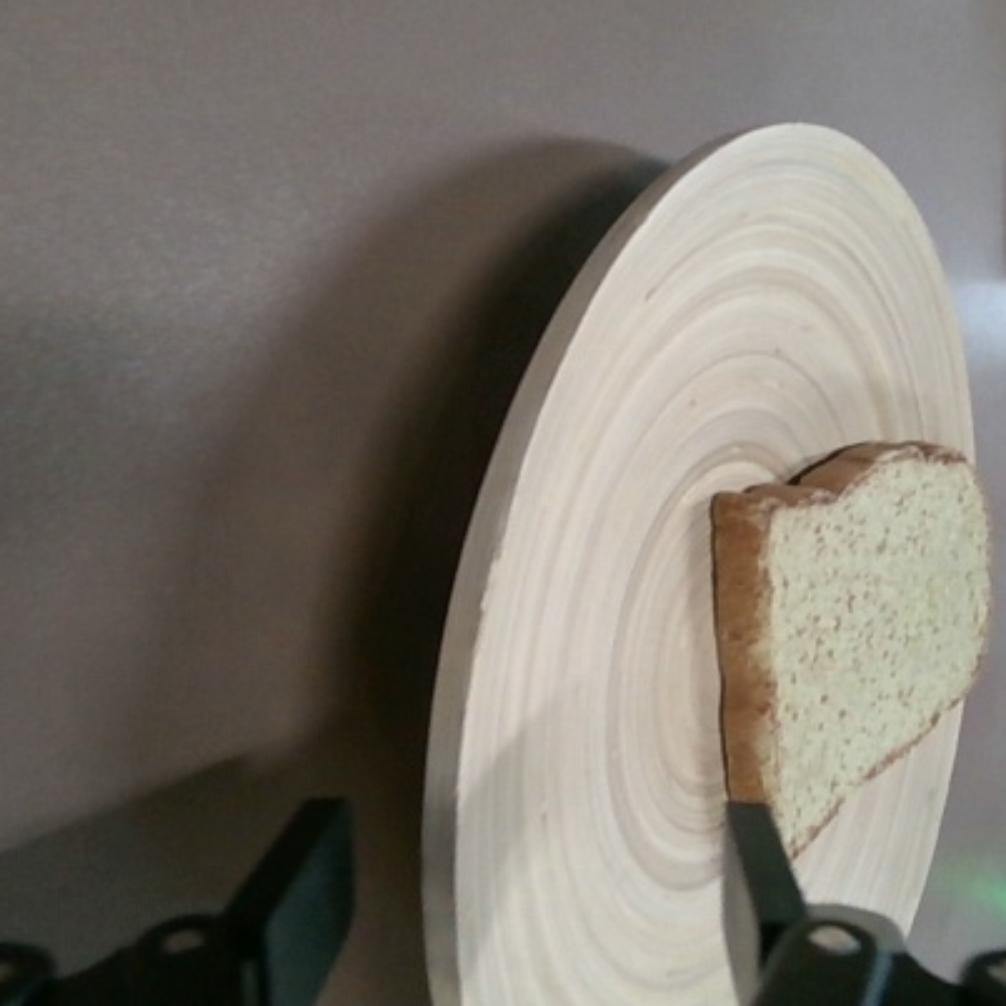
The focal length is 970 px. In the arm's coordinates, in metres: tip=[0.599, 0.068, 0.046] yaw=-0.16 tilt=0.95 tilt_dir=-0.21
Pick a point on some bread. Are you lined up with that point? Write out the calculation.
Bread: at (852, 569)
Where the gripper would land if lowered vertically: (477, 862)
Gap right in the image ≈ 0.182 m
Gap up in the image ≈ 0.023 m
Image right, in the arm's axes = (cos(yaw), sin(yaw)) = (cos(-0.16), sin(-0.16)) = (0.987, -0.159)
Image up, in the arm's axes = (-sin(yaw), cos(yaw)) = (0.159, 0.987)
Move = gap right · image right + gap up · image up = 0.182 · (0.987, -0.159) + 0.023 · (0.159, 0.987) = (0.183, -0.006) m
New position = tip + move = (0.599, 0.068) + (0.183, -0.006) = (0.782, 0.062) m
Length of the move = √(0.183² + (-0.006)²) = 0.183 m
Lined up (within 0.02 m)? 0.183 ≥ 0.02, so no
